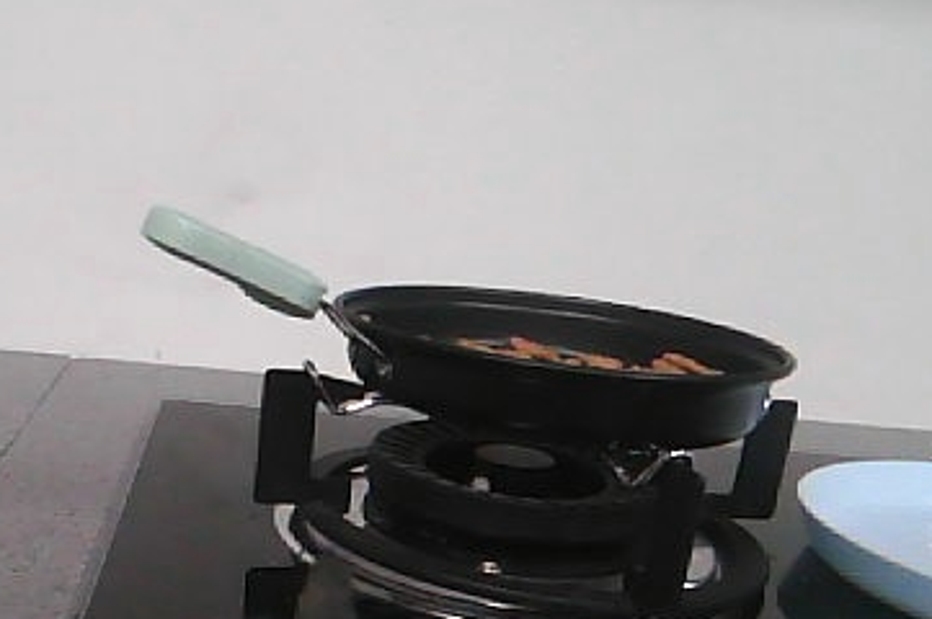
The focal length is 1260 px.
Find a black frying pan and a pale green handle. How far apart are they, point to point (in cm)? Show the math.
Black frying pan: at (504, 390), depth: about 39.5 cm
Pale green handle: at (269, 277), depth: about 40.5 cm
Gap across the image: about 8.2 cm
Depth gap = 40.5 - 39.5 = 1.0 cm
Total distance = sqrt(gap across the image^2 + depth gap^2) = sqrt(8.2^2 + 1.0^2) = 8.3 cm
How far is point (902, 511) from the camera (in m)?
0.54
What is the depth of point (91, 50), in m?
0.69
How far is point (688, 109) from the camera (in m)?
0.71
